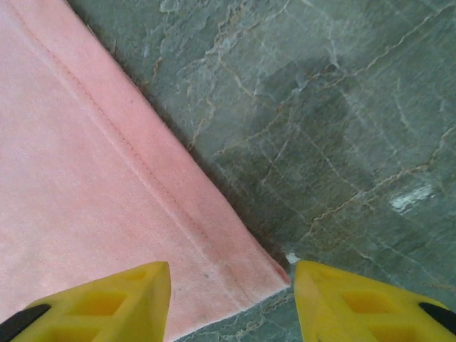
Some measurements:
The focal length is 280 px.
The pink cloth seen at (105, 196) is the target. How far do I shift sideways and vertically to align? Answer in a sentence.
To center the pink cloth on the tool axis, the gripper moves 2 inches left and 0 inches up.
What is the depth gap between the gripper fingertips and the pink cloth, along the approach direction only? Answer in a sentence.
The remaining forward travel before the fingers are even with the pink cloth is 1 inch.
